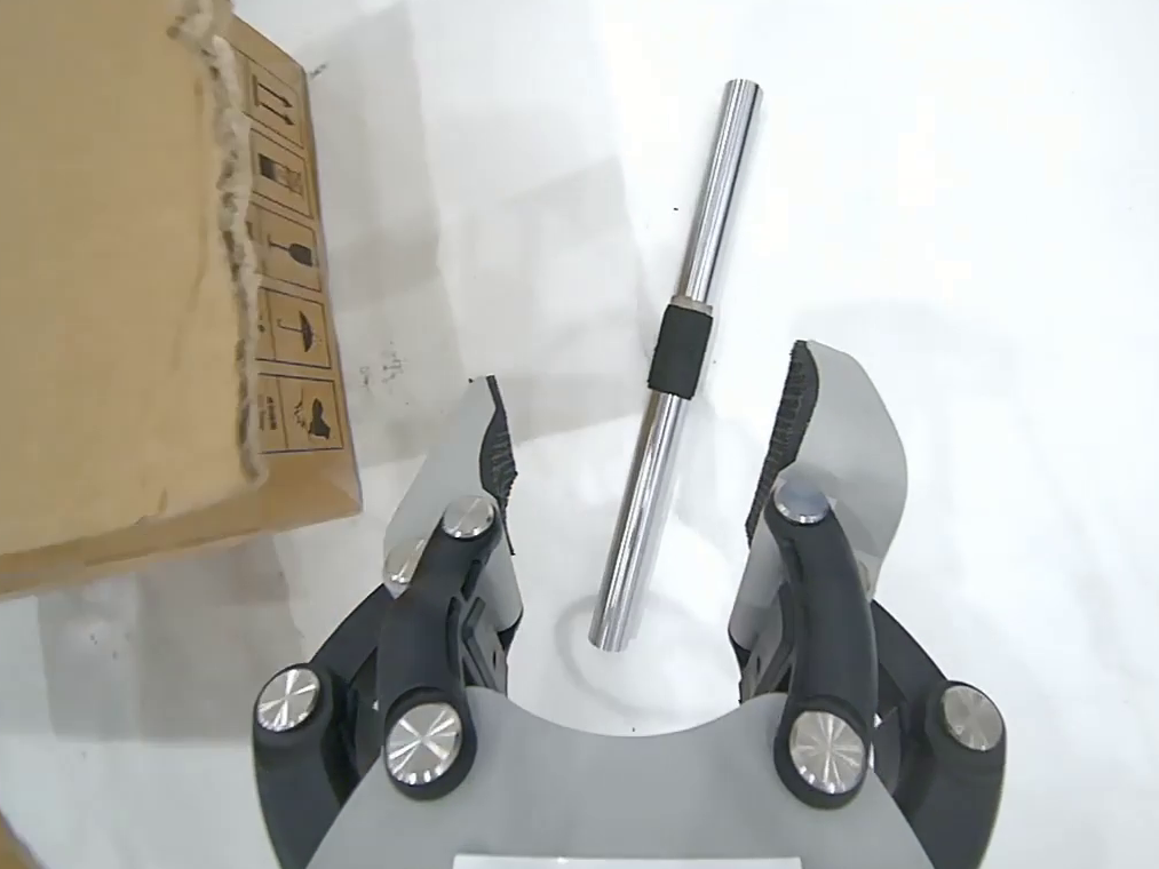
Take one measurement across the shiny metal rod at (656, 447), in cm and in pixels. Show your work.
Actual size ~ 22.2 cm
Opposite edges: (606, 650), (747, 80)
Size in pixels = sqrt((747 - 606)**2 + (650 - 80)**2) = 587 px
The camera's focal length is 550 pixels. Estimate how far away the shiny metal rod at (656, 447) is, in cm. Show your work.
Distance from the camera = focal length * actual size / size in pixels = 550 * 22.2 / 587 = 20.8 cm
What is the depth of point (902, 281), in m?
0.198
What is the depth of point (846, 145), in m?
0.206
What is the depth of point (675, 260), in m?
0.219
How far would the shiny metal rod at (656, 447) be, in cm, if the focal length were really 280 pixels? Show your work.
Distance from the camera = focal length * actual size / size in pixels = 280 * 22.2 / 587 = 10.6 cm
